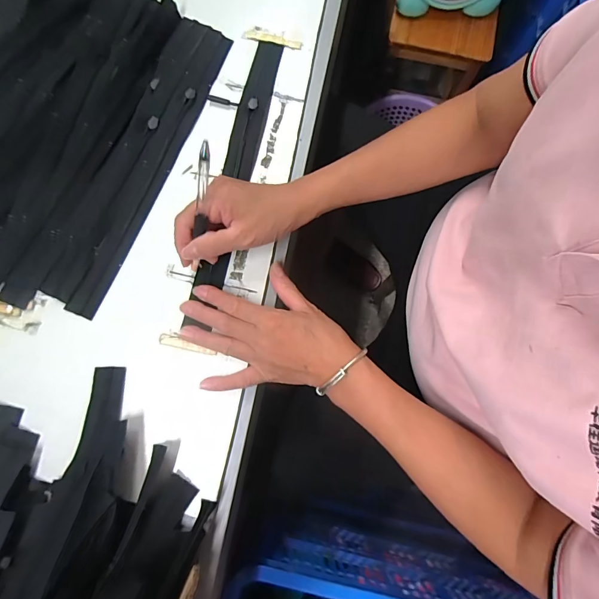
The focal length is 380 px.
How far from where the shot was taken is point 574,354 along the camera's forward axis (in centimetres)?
20.8

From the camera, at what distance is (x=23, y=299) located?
383 mm

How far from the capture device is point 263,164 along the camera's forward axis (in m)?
0.417

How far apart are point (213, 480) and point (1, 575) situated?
177 mm

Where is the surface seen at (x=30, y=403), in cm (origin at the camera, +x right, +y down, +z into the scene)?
(-26.3, 10.2, 36.8)

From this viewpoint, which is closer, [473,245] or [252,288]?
[473,245]

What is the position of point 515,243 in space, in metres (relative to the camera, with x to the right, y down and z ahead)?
(0.154, -0.040, 0.269)

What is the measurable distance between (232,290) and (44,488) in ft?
0.834

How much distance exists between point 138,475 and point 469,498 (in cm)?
29.9

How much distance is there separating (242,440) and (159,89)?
1.275 feet

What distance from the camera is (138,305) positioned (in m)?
0.388

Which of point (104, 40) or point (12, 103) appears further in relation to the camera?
point (104, 40)

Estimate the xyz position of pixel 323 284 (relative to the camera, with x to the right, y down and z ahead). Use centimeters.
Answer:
(7.2, -4.6, 112.5)

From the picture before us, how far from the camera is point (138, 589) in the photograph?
1.005 feet

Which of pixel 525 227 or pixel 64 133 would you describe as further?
pixel 64 133

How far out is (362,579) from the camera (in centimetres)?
51.9

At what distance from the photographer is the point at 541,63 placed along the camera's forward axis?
0.911 ft

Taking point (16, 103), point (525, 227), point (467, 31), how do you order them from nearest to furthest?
point (525, 227), point (16, 103), point (467, 31)

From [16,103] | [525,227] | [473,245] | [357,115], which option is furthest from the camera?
[357,115]

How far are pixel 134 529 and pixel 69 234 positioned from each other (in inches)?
11.46

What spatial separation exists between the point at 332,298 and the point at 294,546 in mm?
683

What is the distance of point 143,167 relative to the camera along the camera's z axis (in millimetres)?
409

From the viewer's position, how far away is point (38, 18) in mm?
392
